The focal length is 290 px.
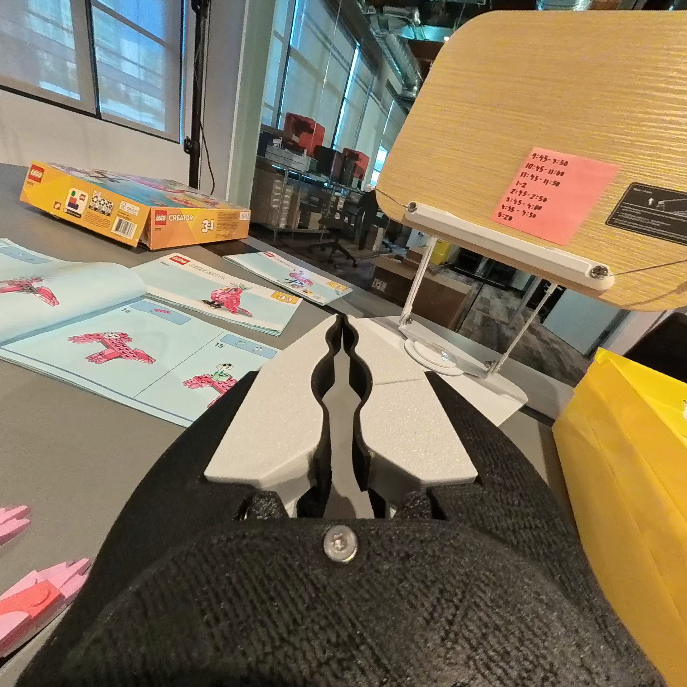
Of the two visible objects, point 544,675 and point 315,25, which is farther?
point 315,25

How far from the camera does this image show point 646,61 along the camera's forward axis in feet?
0.830

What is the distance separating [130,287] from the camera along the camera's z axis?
0.280 m

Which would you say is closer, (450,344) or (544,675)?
(544,675)

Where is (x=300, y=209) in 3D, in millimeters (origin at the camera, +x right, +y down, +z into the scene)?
(-611, -1882, 4048)

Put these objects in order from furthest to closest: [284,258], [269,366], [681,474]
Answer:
[284,258], [681,474], [269,366]

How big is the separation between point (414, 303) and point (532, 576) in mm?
2934

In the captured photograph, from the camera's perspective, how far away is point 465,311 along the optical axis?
3002mm

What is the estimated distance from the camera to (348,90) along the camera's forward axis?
15.587 feet

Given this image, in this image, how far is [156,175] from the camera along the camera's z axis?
2.827 meters

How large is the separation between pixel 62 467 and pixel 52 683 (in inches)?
6.00

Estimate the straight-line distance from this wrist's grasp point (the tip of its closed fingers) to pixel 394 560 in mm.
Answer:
117

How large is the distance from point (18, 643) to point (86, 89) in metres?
3.500

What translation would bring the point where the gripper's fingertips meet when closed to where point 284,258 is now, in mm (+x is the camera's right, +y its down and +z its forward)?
(-123, -164, 446)

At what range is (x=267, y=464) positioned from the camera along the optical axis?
0.221 ft

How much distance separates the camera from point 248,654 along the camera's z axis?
39 mm

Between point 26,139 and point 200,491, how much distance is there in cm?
328.2

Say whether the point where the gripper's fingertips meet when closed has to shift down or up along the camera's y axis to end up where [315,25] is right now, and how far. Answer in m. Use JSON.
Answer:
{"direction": "up", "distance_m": 4.065}

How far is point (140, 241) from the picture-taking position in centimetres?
42.8

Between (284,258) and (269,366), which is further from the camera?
(284,258)

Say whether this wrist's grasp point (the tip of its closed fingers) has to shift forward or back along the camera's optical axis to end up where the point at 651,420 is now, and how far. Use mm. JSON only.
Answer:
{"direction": "forward", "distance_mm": 34}

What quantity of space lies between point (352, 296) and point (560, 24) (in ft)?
1.262

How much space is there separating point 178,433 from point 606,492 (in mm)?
291

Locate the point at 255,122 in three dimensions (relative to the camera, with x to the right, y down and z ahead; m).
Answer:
(-0.935, -2.346, 3.056)

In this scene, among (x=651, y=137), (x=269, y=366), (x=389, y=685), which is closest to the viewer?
(x=389, y=685)

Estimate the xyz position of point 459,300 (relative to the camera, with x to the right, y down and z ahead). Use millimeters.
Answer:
(1057, -389, 2623)

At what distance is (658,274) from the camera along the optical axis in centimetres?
24.5
